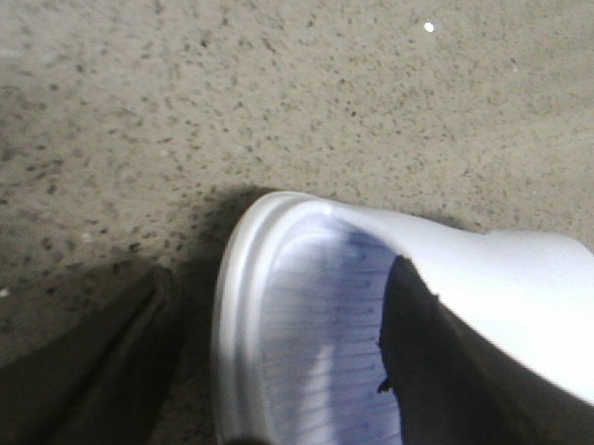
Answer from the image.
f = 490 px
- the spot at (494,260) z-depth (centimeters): 15.5
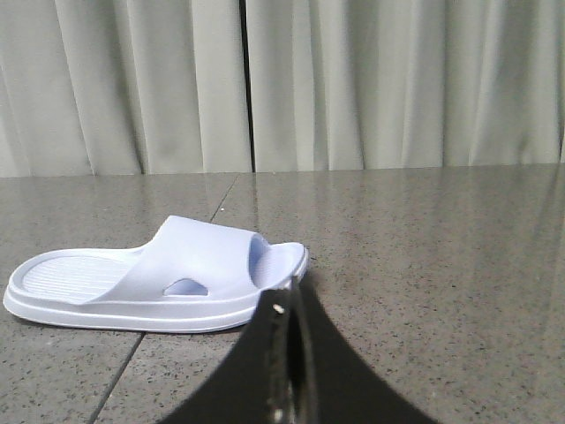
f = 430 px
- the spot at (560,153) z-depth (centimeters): 74.3
